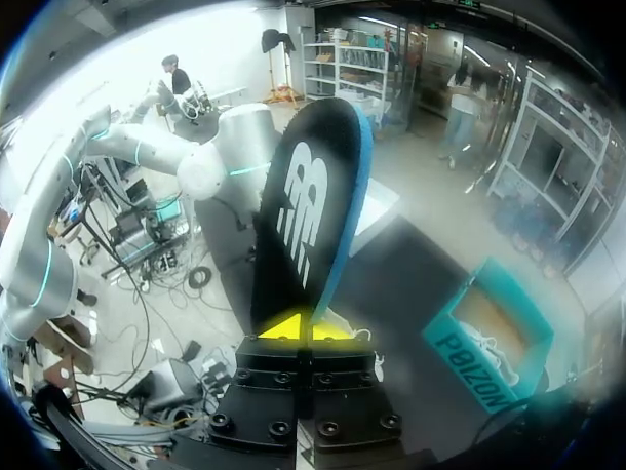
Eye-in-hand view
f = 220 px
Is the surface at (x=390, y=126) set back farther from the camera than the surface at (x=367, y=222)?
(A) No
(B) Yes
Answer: B
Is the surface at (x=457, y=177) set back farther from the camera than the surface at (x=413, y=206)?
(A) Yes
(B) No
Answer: A
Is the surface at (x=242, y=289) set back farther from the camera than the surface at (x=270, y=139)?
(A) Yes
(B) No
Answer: A
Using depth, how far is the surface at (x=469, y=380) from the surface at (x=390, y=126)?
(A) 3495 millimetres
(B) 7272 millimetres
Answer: A
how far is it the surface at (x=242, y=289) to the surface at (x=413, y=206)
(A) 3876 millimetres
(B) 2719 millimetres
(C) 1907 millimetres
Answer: C
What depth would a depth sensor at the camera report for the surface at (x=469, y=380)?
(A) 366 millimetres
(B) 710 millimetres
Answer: A
